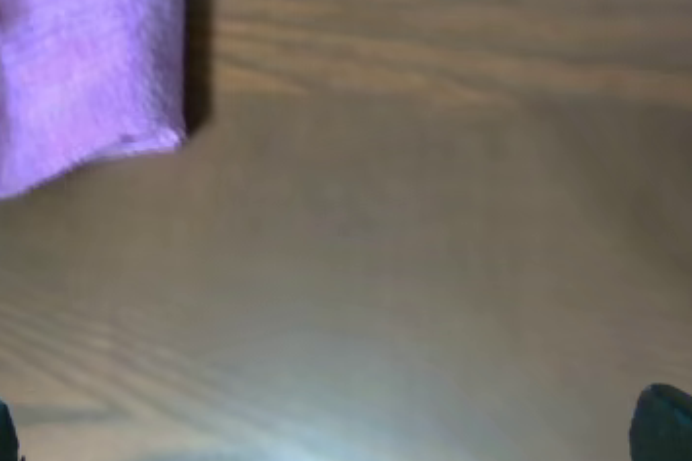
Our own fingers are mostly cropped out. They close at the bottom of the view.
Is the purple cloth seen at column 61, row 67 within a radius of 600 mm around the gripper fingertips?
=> Yes
